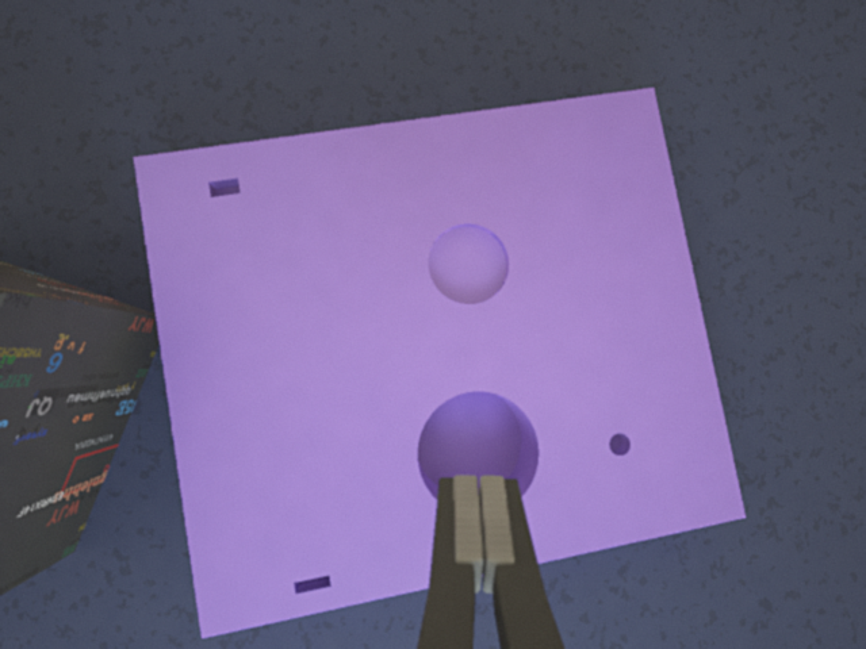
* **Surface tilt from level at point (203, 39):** 0°
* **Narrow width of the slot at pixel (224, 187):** 0.6 cm
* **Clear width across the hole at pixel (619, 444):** 0.9 cm
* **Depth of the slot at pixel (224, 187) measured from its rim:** 0.8 cm
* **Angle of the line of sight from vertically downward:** 6°
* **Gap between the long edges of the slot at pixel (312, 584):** 0.4 cm
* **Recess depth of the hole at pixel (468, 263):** 0.4 cm
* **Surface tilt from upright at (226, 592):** 90°
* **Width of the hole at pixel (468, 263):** 3.2 cm
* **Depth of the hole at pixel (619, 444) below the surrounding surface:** 0.7 cm
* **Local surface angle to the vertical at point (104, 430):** 0°
